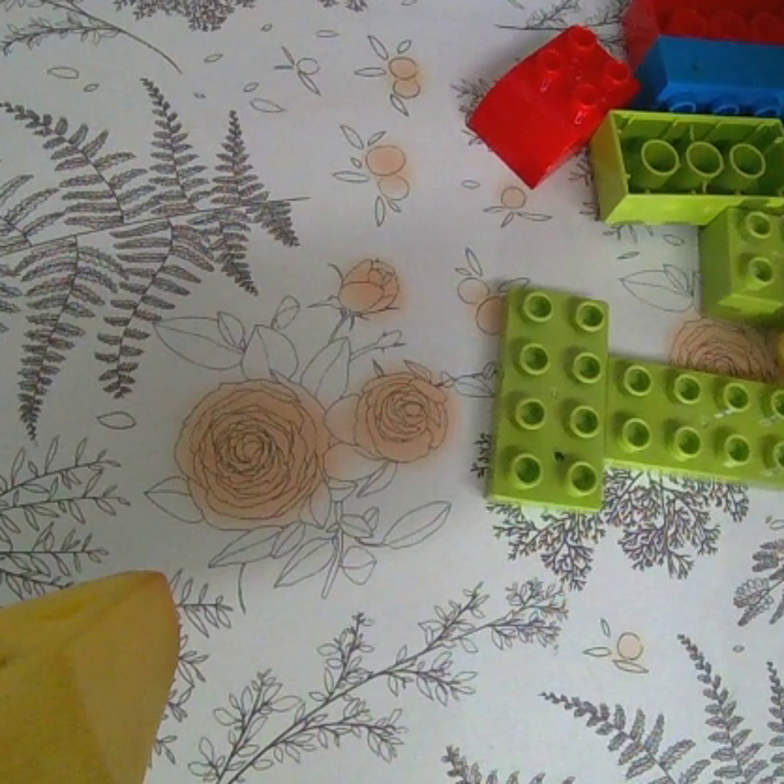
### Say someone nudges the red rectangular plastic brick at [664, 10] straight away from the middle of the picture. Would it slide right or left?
Right.

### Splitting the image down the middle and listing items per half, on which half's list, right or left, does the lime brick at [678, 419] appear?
Right.

